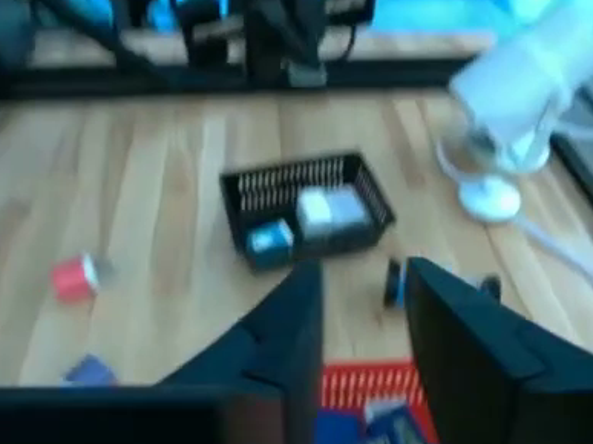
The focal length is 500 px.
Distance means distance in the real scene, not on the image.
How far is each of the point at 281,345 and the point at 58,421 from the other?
0.036 m

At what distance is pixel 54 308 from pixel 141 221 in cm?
12.1

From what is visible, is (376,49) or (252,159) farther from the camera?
(376,49)

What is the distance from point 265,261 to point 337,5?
0.253 metres

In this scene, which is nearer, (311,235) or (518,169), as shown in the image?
(311,235)

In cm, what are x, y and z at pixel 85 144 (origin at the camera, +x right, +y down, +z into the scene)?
(-26.1, -9.7, 63.0)

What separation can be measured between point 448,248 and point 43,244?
0.415m

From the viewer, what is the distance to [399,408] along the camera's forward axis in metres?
0.377

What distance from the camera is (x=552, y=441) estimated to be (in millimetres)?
52

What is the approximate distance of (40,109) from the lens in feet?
2.228

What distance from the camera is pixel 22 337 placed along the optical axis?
1.476 ft

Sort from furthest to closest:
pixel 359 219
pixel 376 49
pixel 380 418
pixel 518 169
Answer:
pixel 376 49 > pixel 518 169 > pixel 359 219 > pixel 380 418

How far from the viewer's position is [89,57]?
2.421 ft

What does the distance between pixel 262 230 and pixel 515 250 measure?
26.6 cm

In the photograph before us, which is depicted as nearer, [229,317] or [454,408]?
[454,408]

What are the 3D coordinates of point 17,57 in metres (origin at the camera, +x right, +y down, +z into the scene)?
(-0.401, -0.239, 0.730)

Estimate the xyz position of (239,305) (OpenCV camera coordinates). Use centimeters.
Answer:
(-5.2, 7.7, 47.2)

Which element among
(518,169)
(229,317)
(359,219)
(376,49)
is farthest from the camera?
(376,49)

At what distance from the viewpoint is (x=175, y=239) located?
0.526m

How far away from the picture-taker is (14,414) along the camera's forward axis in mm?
35

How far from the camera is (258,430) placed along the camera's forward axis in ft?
0.142

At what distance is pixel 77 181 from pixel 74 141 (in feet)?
0.256

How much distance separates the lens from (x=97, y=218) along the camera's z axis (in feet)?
1.789
